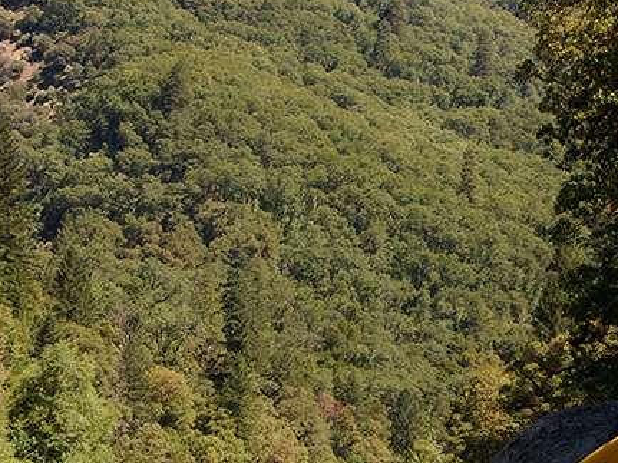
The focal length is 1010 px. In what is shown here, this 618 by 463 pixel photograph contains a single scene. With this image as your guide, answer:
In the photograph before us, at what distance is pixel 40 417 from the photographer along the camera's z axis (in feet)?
147

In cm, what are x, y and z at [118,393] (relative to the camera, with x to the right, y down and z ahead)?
(-1392, 1181, 7412)

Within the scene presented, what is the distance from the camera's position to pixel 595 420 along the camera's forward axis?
11.1 metres

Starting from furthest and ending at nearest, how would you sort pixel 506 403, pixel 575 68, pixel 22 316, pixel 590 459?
pixel 22 316, pixel 506 403, pixel 575 68, pixel 590 459

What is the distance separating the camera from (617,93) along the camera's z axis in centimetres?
1576

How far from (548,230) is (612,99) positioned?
3236mm

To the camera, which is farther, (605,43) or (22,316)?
(22,316)

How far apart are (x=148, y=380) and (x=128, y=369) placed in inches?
177

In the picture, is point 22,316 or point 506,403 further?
point 22,316

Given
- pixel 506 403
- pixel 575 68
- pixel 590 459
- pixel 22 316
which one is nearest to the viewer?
pixel 590 459

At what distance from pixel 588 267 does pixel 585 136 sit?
257 centimetres

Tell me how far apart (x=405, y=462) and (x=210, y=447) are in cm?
5693

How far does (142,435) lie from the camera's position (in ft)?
229

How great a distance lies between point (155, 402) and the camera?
79540 mm

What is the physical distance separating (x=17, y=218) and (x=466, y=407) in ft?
122

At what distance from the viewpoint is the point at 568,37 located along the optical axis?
2121 centimetres

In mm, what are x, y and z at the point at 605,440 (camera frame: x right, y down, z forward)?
(3141, 2213, 10767)

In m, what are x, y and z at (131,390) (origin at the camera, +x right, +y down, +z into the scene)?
(-13.14, 11.75, 75.05)

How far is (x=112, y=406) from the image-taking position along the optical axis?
59.1 meters

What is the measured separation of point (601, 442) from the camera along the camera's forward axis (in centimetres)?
1074

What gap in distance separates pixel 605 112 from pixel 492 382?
3831 centimetres

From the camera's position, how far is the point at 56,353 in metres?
47.4
